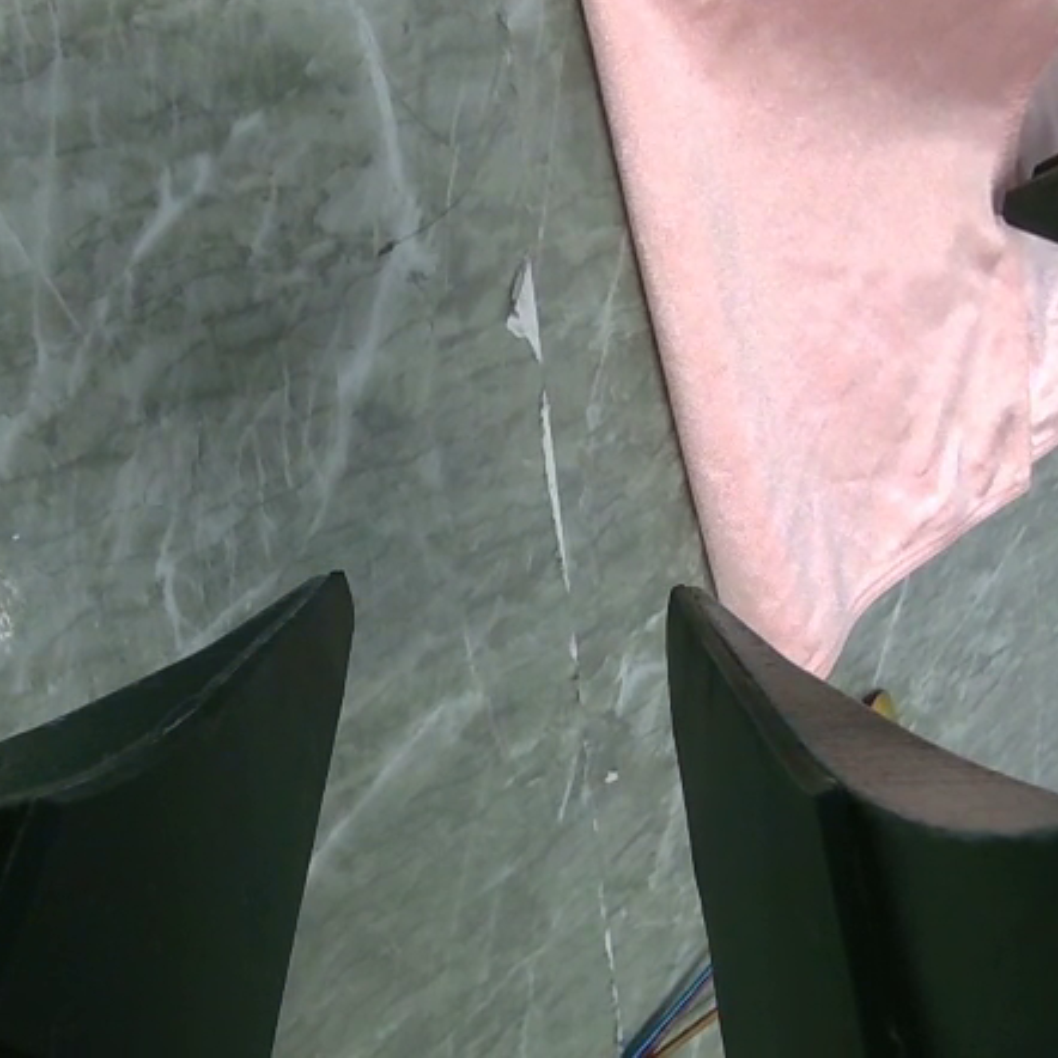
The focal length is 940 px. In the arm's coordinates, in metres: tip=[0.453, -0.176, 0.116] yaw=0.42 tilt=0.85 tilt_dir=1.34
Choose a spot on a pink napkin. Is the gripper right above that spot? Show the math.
Pink napkin: at (829, 82)
Where the gripper would land: (288, 479)
Error right in the image ≈ 0.174 m
Error up in the image ≈ 0.107 m
Image right, in the arm's axes = (cos(yaw), sin(yaw)) = (cos(0.42), sin(0.42)) = (0.913, 0.408)
Image up, in the arm's axes = (-sin(yaw), cos(yaw)) = (-0.408, 0.913)
Move = error right · image right + error up · image up = 0.174 · (0.913, 0.408) + 0.107 · (-0.408, 0.913) = (0.115, 0.169) m
New position = tip + move = (0.453, -0.176) + (0.115, 0.169) = (0.568, -0.007) m
Length of the move = √(0.115² + 0.169²) = 0.204 m
Lined up (within 0.02 m)? 0.204 ≥ 0.02, so no
